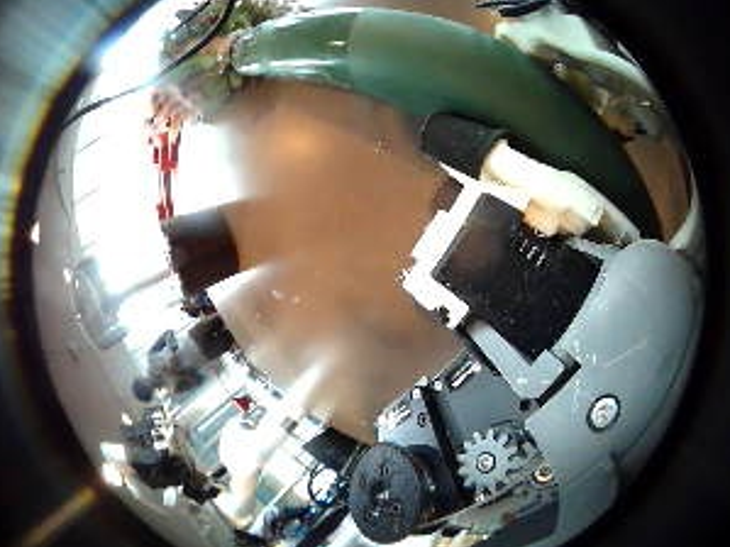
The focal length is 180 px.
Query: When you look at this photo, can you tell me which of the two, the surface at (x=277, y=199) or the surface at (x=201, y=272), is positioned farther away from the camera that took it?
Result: the surface at (x=201, y=272)
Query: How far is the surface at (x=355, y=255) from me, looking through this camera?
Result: roughly 12.6 cm
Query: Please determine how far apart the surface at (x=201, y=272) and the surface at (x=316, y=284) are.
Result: roughly 17.6 cm
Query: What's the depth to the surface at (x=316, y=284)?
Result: roughly 16.1 cm
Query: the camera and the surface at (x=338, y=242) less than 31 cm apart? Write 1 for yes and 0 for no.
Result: 1
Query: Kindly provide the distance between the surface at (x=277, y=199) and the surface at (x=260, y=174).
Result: roughly 3.5 cm
